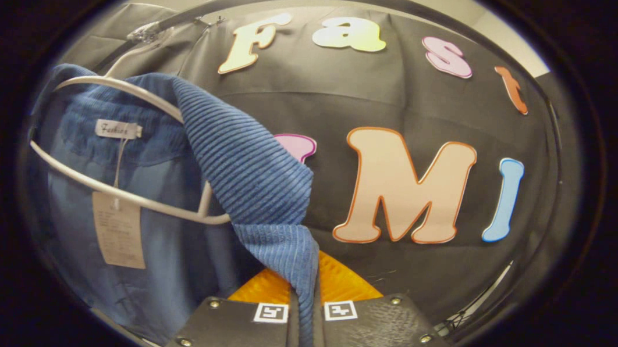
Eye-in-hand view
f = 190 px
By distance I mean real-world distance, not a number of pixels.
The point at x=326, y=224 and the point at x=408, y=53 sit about 68.9 cm from each other.
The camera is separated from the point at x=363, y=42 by 46.5 cm.
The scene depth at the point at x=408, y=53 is 44.6 cm.
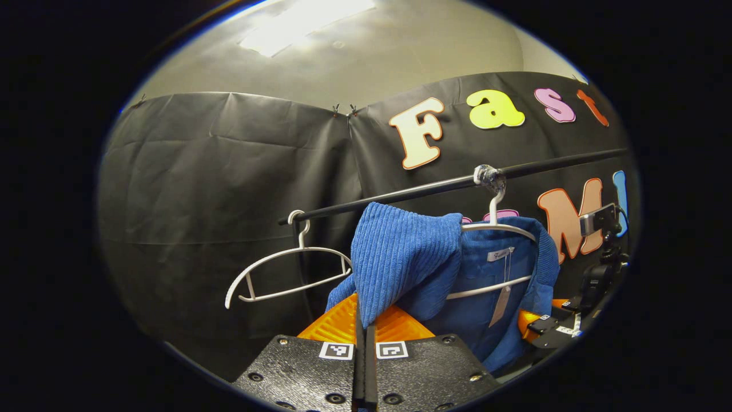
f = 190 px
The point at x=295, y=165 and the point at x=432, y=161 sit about 44.5 cm from each other.
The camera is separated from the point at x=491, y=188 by 16.3 cm.
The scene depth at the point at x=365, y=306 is 9.7 cm.
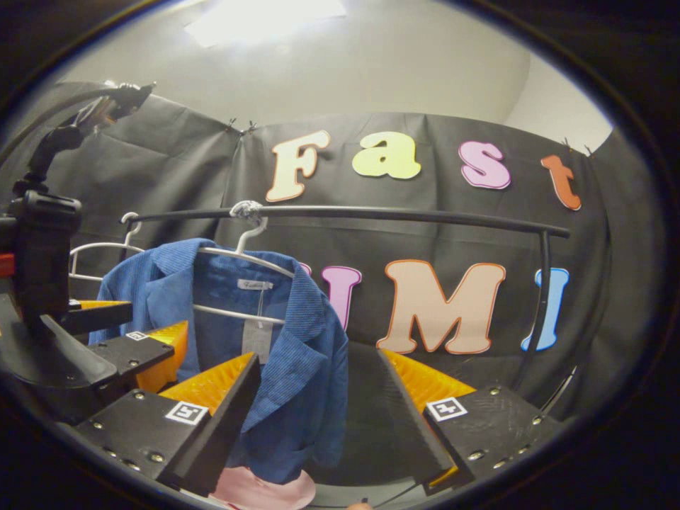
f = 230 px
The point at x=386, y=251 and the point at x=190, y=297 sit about 55.3 cm from each other.
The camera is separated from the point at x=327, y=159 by 84.7 cm.
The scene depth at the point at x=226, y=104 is 98.1 cm.
